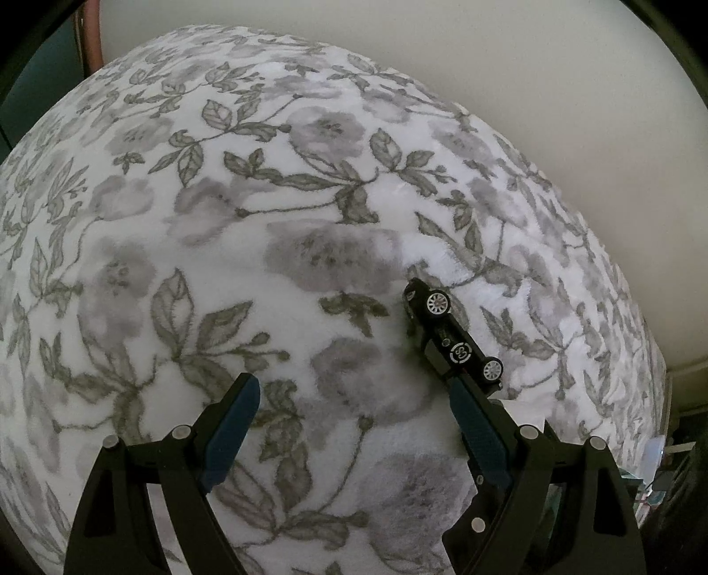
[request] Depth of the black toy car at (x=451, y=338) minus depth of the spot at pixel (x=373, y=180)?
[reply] Roughly -53 mm.
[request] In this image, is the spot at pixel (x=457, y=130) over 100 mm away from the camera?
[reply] Yes.
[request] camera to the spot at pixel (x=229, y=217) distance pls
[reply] Roughly 140 mm.
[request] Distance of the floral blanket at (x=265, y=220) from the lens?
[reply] Roughly 144 mm.
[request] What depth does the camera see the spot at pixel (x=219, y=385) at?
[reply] Roughly 115 mm.
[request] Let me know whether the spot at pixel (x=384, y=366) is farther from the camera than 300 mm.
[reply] No.
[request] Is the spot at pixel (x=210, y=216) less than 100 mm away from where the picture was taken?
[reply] No.
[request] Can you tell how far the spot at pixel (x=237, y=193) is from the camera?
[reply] Roughly 147 mm.
